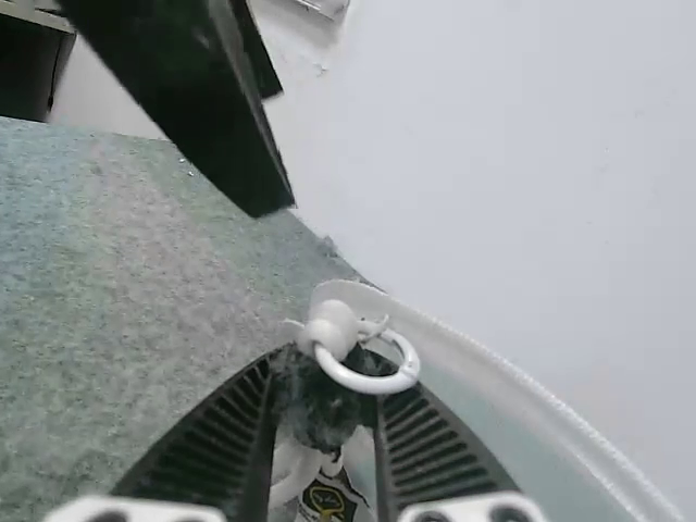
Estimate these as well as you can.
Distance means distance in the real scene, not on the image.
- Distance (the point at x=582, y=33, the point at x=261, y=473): 46 centimeters
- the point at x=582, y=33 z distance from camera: 43 centimeters
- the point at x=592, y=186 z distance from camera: 44 centimeters
